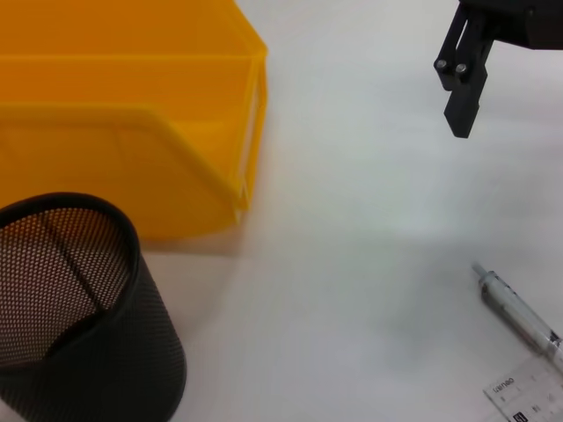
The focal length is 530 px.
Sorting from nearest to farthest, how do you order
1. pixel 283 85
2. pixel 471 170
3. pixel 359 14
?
1. pixel 471 170
2. pixel 283 85
3. pixel 359 14

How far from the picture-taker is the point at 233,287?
0.321 m

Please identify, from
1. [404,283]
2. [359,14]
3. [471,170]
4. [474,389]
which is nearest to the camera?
[474,389]

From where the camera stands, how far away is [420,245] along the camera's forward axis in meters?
0.330

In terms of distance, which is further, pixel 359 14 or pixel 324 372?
pixel 359 14

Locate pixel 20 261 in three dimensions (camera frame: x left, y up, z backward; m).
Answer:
(0.118, -0.023, -0.252)

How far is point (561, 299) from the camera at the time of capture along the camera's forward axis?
30.0cm

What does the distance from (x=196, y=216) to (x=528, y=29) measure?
0.194m

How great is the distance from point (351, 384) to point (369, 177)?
0.488 feet

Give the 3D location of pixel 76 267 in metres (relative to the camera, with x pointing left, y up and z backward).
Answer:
(0.100, -0.027, -0.270)

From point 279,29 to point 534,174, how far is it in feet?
0.857

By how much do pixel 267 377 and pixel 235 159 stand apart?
0.121 m

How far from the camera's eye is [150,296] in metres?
0.228

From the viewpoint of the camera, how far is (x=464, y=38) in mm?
251

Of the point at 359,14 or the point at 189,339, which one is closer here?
the point at 189,339

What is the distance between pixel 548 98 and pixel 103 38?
328 millimetres

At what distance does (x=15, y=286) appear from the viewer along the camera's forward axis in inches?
10.04

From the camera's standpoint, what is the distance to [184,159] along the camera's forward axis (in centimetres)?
27.4

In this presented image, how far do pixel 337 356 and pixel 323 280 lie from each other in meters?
0.048

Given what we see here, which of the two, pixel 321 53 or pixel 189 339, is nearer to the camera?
pixel 189 339

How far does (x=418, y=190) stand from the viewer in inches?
14.14

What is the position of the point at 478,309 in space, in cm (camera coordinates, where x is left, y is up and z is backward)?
(-11.2, -5.4, -29.9)

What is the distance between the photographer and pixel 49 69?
0.392m
